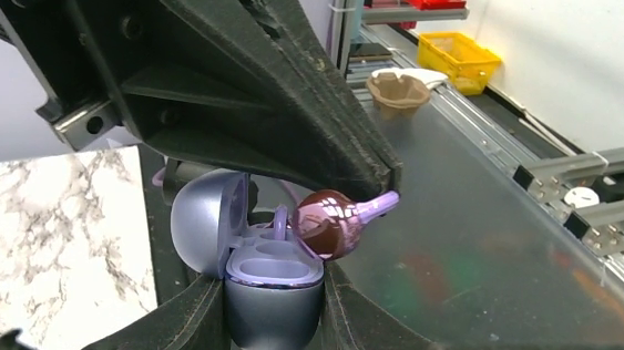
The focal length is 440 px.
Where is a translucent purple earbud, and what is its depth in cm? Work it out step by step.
Position in the image: (330, 222)
Edge pixels: (321, 191), (362, 230)
Apparent size = sqrt((362 - 321)^2 + (230 - 191)^2) = 57 px
Real size: about 1.4 cm
Depth = focal length * real size / apparent size = 440 * 1.4 / 57 = 10.8 cm
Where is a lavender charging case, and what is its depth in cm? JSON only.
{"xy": [274, 299], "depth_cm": 10.8}
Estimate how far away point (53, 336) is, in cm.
42.2
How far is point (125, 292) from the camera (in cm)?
46.6
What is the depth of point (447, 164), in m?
0.687
